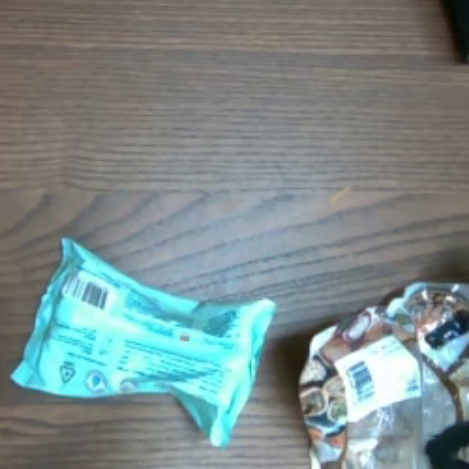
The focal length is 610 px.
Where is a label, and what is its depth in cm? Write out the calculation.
Pixel: (379, 368)
Edge pixels: (367, 348), (388, 404)
Span in the image = √((388 − 367)² + (404 − 348)²) = 60 px
Actual span ≈ 3.4 cm
Distance from the camera = focal length × actual span ÷ span in the image = 610 × 3.4 ÷ 60 = 34.6 cm
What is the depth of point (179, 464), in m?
0.36
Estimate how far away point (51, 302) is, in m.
0.34
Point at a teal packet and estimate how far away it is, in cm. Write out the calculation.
Pixel: (126, 340)
Edge pixels: (38, 310), (253, 376)
Span in the image = √((253 − 38)² + (376 − 310)²) = 225 px
Actual span ≈ 12.6 cm
Distance from the camera = focal length × actual span ÷ span in the image = 610 × 12.6 ÷ 225 = 34.2 cm
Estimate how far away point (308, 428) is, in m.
0.37
